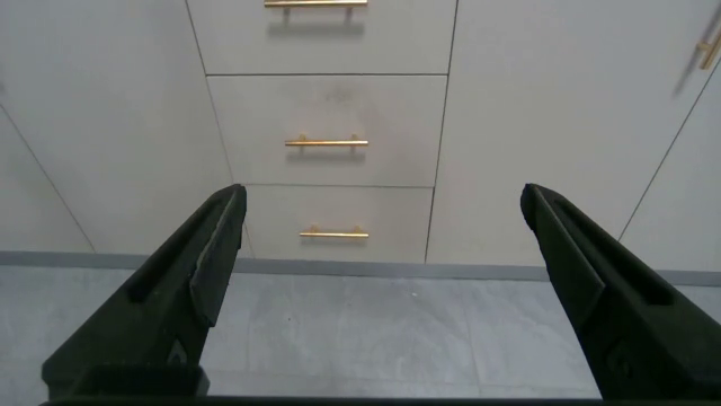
I'd like the distance from the camera to the spot at pixel (97, 115). -> 26.3 in
Quick sanity check: the spot at pixel (694, 148) more than 60 in out from the camera? (yes/no) -> No
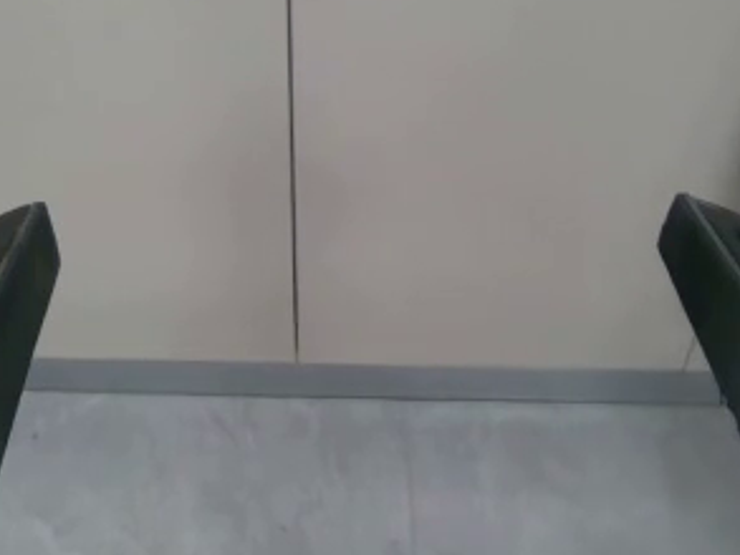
I'd like the distance from the camera to the spot at pixel (208, 334). -> 33.6 in
Quick sanity check: the spot at pixel (190, 455) more than 20 in out from the camera? (yes/no) -> Yes
